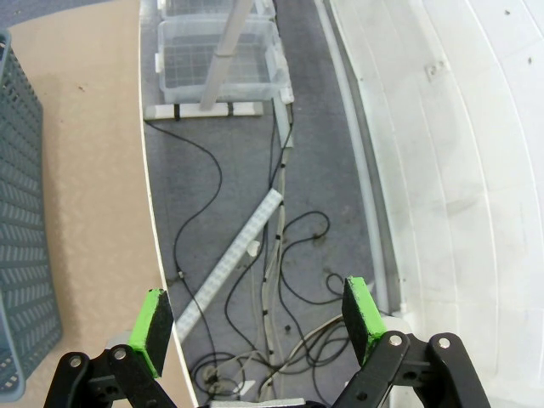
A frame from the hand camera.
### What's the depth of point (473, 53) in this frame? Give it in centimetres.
Depth: 79.3 cm.

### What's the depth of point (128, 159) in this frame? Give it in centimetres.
Depth: 30.1 cm.

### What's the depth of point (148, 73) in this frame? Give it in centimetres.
Depth: 118.0 cm.

